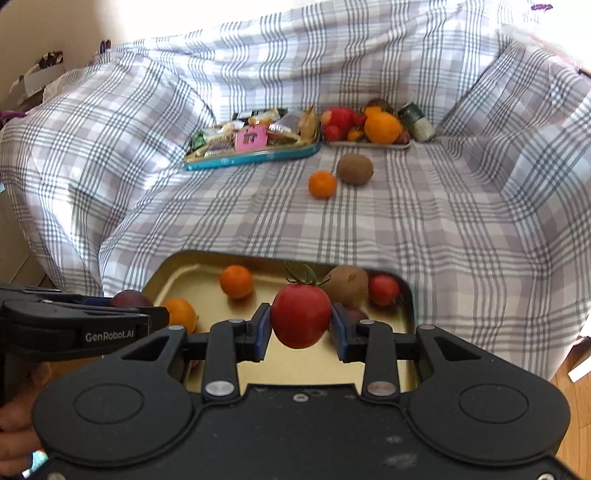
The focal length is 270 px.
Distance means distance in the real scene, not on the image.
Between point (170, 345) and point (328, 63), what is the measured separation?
2.016 ft

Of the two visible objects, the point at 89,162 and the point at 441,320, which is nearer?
the point at 441,320

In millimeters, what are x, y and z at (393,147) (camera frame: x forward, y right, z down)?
(510, 182, -190)

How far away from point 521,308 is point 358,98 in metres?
0.572

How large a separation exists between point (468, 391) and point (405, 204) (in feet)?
1.219

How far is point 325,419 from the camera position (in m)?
0.048

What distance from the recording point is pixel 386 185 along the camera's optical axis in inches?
17.01

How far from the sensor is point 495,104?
37.5cm

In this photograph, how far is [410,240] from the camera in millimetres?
332

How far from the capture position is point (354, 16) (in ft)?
1.456

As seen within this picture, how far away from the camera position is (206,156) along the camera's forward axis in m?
0.528

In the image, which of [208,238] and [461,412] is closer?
[461,412]

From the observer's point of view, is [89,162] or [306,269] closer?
[306,269]

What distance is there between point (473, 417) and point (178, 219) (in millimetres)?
467

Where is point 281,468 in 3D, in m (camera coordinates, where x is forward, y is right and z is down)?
(0.035, -0.004, 0.038)

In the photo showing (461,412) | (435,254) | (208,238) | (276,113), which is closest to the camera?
(461,412)

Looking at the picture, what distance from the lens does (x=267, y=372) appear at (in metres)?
0.253

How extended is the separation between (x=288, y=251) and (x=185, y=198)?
0.840ft

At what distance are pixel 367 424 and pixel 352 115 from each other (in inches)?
22.59

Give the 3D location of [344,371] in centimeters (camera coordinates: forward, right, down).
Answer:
(24.8, 4.0, 12.7)

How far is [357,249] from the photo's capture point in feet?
1.102

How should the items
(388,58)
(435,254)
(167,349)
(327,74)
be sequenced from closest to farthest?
(167,349)
(435,254)
(388,58)
(327,74)

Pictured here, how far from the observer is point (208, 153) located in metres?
0.526
